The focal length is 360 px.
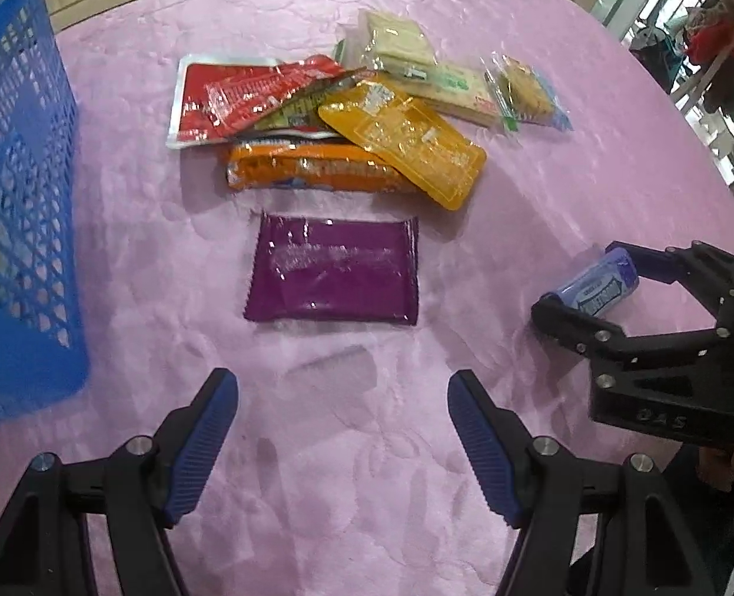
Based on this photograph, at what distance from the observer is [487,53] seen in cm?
26.3

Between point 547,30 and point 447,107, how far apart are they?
0.293 meters

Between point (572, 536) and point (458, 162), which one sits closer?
point (572, 536)

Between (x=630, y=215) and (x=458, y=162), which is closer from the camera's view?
(x=458, y=162)

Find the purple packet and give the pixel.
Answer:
[333,275]

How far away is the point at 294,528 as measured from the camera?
0.427 ft

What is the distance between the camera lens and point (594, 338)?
13.3 centimetres

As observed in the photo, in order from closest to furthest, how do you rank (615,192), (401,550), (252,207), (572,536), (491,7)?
(572,536) < (401,550) < (252,207) < (615,192) < (491,7)

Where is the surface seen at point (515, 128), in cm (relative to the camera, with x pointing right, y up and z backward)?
(10.8, 11.8, -22.1)

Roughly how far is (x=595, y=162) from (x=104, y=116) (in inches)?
14.81

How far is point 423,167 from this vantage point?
17.8 centimetres

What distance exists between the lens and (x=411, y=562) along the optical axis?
0.132m

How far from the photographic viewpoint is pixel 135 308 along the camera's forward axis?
5.78 inches

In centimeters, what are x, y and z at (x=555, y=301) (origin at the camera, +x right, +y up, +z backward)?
(9.4, -0.3, -16.3)

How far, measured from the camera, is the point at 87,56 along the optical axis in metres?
0.194

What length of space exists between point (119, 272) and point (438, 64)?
0.812 ft

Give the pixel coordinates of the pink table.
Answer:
(511, 29)

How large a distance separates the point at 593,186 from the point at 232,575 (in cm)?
32.8

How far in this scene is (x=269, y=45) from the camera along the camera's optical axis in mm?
219
